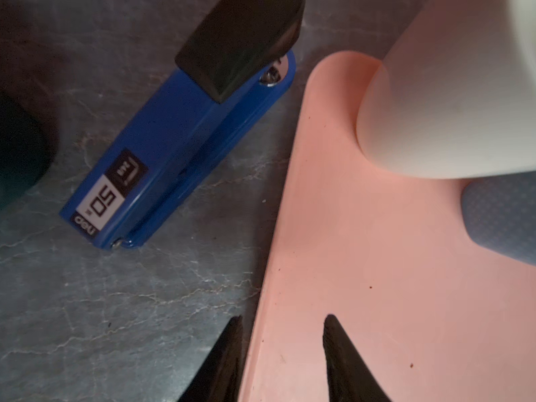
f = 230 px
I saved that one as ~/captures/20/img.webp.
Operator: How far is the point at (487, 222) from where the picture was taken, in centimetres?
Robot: The camera is 14.5 cm from the point at (487, 222).
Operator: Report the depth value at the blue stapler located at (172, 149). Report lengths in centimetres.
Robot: Depth: 10.2 cm.
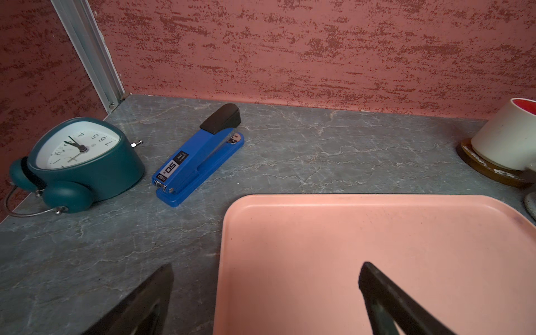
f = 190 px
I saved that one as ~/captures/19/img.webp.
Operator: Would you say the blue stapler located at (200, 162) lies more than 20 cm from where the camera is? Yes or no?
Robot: yes
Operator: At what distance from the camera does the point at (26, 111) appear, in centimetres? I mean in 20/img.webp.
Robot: About 13.6 cm.
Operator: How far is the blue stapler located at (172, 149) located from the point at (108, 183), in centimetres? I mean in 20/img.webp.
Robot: My estimate is 3.1 cm.
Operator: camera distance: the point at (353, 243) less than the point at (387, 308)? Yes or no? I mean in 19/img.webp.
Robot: no
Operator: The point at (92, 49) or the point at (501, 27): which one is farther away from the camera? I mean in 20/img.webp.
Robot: The point at (92, 49).
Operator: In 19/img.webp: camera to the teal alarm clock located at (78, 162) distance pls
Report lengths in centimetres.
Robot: Depth: 19.0 cm.
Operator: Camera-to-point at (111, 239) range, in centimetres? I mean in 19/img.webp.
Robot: Depth: 19.1 cm.
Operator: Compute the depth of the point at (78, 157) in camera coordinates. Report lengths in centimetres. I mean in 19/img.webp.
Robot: Its depth is about 19.4 cm.
